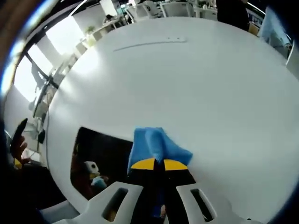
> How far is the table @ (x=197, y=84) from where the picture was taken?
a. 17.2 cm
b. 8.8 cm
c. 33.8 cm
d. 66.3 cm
a. 17.2 cm
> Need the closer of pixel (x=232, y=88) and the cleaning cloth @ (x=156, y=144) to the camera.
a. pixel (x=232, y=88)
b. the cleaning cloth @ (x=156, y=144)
b. the cleaning cloth @ (x=156, y=144)
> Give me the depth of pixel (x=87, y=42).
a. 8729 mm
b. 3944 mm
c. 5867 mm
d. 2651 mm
d. 2651 mm
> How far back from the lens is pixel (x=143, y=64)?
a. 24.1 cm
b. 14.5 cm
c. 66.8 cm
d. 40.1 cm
a. 24.1 cm
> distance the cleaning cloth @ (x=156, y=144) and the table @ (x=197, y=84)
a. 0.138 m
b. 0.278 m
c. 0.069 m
a. 0.138 m
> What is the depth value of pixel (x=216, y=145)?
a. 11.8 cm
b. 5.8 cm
a. 11.8 cm
